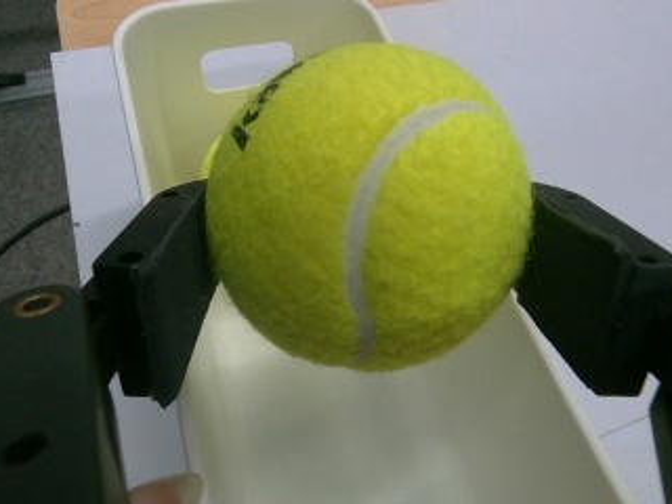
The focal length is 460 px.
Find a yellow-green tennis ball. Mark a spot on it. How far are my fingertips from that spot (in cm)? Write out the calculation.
Where the fingertips would meet: pixel (353, 232), depth ≈ 10.8 cm
Yellow-green tennis ball: pixel (368, 187), depth ≈ 7.5 cm
Forward = object depth - fingertip depth = 7.5 - 10.8 = -3.3 cm
Right of the fingertips ≈ 0.1 cm
Down from the fingertips ≈ -0.6 cm
Straight-line distance = √(forward² + right² + down²) = √((-3.3)² + 0.1² + (-0.6)²) = 3.4 cm
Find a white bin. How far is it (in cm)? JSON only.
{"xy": [456, 431], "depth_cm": 18.2}
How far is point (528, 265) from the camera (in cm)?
10.2
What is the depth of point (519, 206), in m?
0.088
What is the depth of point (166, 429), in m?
0.201
